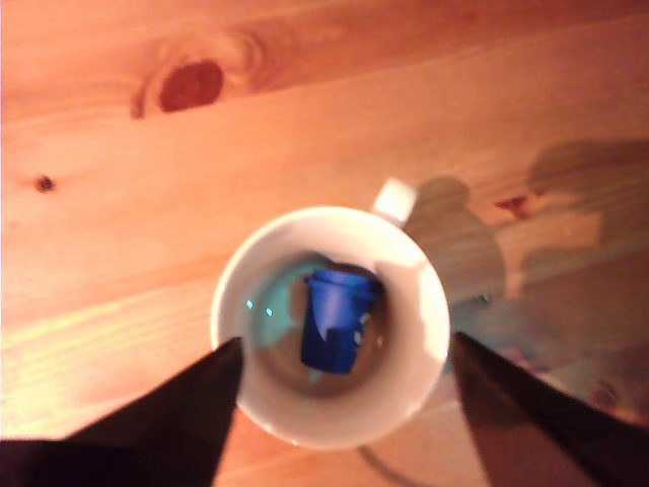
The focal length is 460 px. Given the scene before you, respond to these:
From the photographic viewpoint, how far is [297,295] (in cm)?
23.1

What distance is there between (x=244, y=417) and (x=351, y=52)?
0.680 feet

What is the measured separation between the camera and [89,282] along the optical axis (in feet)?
0.762

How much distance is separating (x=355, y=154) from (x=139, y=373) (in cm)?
15.9

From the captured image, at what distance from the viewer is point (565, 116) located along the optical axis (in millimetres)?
269

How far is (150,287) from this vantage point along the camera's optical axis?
9.21 inches

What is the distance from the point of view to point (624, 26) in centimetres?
28.3

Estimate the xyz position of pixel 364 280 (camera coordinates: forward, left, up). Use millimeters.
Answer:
(203, -18, -16)

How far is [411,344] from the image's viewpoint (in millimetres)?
181

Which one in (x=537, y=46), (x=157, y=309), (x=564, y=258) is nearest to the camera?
(x=157, y=309)

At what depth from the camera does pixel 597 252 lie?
0.833ft

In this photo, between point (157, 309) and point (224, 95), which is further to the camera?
point (224, 95)

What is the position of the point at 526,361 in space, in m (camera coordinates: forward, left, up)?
(0.240, -0.105, -0.061)

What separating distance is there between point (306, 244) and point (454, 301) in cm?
9.5

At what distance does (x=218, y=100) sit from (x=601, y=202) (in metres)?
0.221

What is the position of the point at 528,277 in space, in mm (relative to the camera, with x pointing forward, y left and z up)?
(248, -110, -18)

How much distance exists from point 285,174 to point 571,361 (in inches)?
7.09

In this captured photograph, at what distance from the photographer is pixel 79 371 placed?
8.81 inches

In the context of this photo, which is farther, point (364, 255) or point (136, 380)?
point (136, 380)

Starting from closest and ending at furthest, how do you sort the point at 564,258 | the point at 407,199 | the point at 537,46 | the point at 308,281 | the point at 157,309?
the point at 407,199 → the point at 308,281 → the point at 157,309 → the point at 564,258 → the point at 537,46

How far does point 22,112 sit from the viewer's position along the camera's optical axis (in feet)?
0.811

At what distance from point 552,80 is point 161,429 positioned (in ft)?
0.922

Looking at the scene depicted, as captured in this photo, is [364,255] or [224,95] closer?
[364,255]
